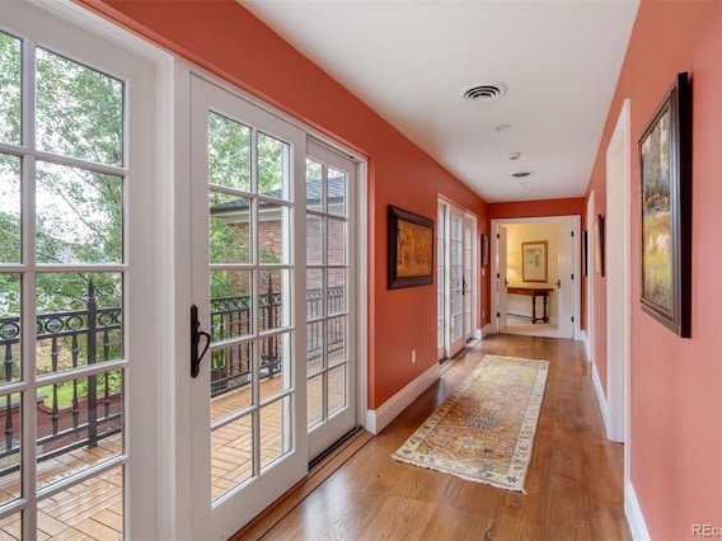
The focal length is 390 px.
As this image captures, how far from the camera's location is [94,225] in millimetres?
1326

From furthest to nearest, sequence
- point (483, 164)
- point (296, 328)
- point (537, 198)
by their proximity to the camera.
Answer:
point (537, 198)
point (483, 164)
point (296, 328)

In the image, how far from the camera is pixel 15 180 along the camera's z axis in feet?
3.69

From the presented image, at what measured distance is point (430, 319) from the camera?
13.2 ft

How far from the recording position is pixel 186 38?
58.1 inches

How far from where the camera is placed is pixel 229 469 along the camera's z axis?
1820 millimetres

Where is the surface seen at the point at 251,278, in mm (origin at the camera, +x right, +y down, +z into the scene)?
(-525, 40, 1882)

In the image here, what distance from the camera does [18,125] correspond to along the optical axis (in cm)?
112

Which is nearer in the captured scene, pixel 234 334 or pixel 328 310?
pixel 234 334

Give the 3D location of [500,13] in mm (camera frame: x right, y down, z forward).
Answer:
(615, -1135, 1717)

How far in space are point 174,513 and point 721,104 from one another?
81.7 inches

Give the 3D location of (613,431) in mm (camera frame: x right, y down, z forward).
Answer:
(1773, 1130, 2720)

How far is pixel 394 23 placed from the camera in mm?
1806

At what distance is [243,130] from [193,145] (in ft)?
1.06

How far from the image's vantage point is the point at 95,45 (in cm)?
130

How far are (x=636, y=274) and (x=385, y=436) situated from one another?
192cm

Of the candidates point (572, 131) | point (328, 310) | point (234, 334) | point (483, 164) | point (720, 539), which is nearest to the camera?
point (720, 539)

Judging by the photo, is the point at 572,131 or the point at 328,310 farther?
the point at 572,131

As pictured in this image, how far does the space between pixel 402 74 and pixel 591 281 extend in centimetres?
338

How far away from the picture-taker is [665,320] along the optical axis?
1.20m

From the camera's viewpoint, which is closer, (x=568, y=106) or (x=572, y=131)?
(x=568, y=106)

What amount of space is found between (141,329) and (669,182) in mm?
1811

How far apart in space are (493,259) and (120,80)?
6.39m
